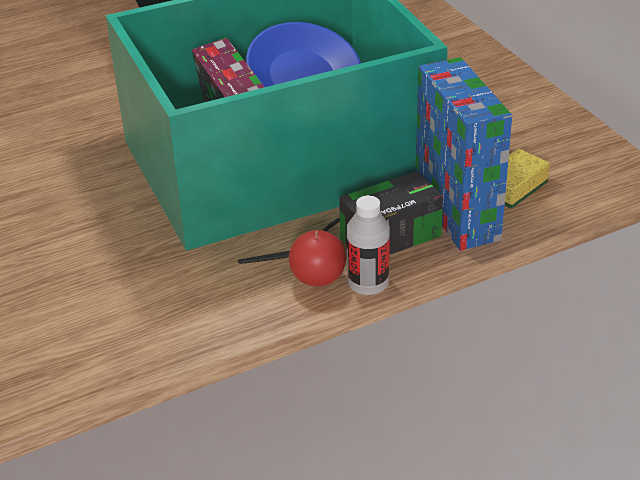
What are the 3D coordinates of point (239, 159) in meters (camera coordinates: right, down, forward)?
(-0.108, -0.108, 1.592)

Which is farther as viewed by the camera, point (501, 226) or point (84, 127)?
point (84, 127)

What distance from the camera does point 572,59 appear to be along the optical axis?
325.7 centimetres

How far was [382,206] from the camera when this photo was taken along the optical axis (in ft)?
5.226

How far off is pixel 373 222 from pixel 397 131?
0.221 m

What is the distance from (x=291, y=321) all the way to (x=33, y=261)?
0.382 metres

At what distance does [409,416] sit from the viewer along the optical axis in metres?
2.251

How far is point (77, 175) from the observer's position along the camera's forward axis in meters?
1.793

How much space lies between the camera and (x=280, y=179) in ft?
5.382

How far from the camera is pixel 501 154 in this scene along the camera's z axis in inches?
60.97

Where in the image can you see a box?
(401, 210)

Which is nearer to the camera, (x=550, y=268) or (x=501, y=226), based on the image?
(x=501, y=226)

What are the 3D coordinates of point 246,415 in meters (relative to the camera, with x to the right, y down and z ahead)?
(-0.140, 0.335, 2.264)

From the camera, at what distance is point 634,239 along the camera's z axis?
8.675ft

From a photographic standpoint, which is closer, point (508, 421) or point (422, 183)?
point (422, 183)

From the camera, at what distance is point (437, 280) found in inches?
62.31

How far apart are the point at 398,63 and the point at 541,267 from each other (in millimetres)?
1083

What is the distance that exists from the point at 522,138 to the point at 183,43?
0.540 m
